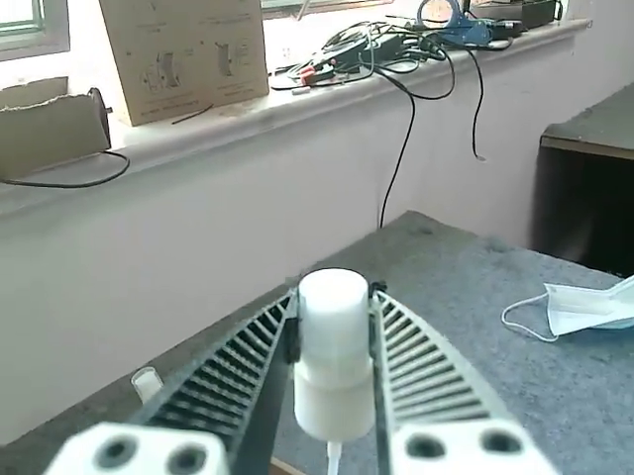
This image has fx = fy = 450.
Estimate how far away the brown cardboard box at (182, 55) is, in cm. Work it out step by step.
Physical size ≈ 18.0 cm
Edge pixels: (115, 63), (263, 46)
Size in pixels = √((263 − 115)² + (63 − 46)²) = 149 px
Depth = focal length × physical size ÷ size in pixels = 450 × 18.0 ÷ 149 = 54.4 cm
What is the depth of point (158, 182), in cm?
49.2
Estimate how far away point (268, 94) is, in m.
0.590
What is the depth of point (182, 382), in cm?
9.4
